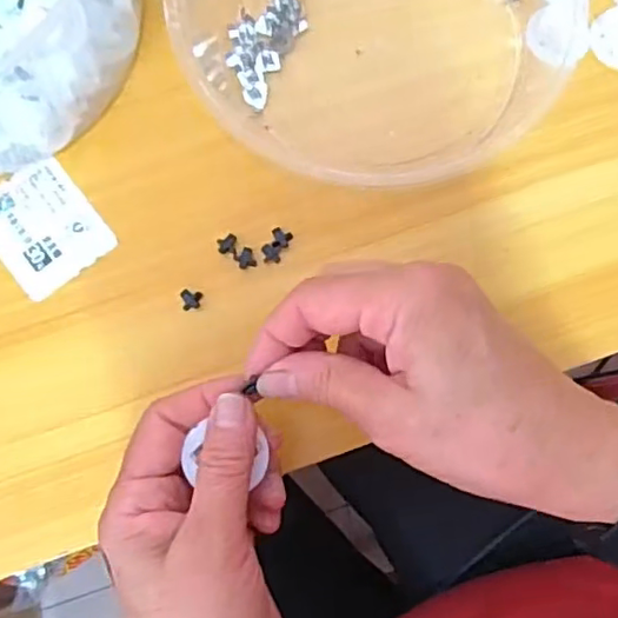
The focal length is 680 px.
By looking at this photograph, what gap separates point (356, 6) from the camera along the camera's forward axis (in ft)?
1.206

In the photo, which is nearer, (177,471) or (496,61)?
(177,471)

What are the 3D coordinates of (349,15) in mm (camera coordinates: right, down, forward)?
(23, -152, 367)

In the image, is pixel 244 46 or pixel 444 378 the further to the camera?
pixel 244 46

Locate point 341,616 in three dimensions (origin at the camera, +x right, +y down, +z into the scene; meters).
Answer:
(0.023, 0.206, 0.442)

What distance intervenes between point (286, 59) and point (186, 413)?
0.639 feet

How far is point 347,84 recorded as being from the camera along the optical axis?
364 mm

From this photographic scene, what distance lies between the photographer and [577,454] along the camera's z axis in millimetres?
206

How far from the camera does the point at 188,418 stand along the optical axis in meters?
0.274

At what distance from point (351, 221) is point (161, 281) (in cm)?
9.7

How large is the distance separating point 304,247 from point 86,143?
0.398ft

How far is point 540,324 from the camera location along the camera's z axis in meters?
0.327

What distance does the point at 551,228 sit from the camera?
338 mm

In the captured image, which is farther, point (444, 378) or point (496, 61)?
point (496, 61)

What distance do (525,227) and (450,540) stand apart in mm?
200

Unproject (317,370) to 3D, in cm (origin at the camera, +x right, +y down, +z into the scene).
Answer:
(0.4, 2.3, 25.4)

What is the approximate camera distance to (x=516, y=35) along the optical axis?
0.356 metres

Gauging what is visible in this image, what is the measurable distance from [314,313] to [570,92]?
0.204 meters

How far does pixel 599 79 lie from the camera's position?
1.149ft

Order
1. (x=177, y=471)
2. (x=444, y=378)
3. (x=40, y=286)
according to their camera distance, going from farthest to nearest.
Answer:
(x=40, y=286), (x=177, y=471), (x=444, y=378)

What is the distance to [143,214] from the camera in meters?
0.354

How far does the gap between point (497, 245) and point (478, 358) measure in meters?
0.139

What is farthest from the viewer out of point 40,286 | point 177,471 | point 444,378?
point 40,286
